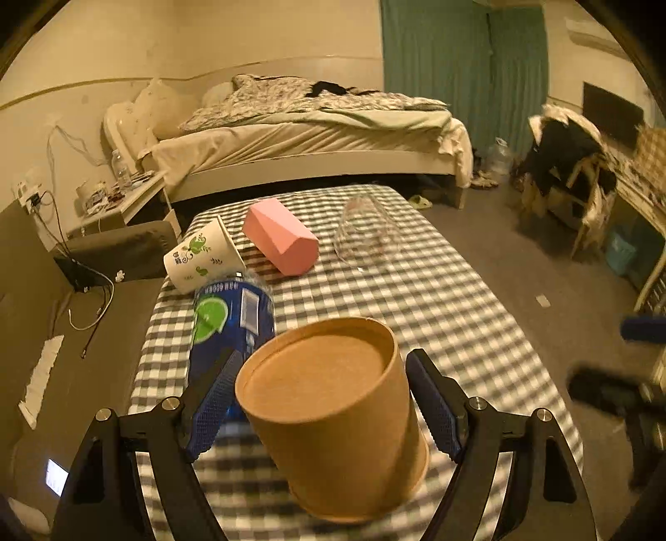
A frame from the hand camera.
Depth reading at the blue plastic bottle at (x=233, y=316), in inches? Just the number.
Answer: 6.6
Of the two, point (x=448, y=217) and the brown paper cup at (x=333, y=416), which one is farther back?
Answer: point (x=448, y=217)
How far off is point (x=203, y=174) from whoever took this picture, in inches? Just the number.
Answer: 46.4
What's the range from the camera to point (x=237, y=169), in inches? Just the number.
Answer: 47.2
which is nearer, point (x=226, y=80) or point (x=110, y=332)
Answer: point (x=110, y=332)
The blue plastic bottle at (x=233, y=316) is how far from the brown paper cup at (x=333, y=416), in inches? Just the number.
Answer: 4.6
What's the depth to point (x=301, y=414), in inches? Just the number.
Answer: 2.9
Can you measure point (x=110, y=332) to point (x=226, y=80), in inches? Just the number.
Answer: 105.0
